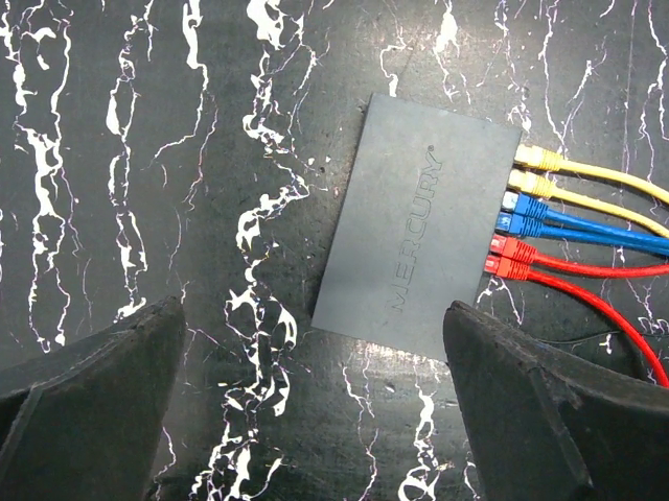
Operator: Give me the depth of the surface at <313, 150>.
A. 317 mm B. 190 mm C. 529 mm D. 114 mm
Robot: A.
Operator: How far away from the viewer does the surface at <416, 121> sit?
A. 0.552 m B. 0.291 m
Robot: B.
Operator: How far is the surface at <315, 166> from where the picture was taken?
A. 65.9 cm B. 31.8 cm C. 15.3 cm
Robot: B.
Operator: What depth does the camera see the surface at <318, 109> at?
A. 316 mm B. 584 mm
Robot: A.
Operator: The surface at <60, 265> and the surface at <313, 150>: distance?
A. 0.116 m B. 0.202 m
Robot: B.
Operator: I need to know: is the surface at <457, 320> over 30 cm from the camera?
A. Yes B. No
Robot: B.
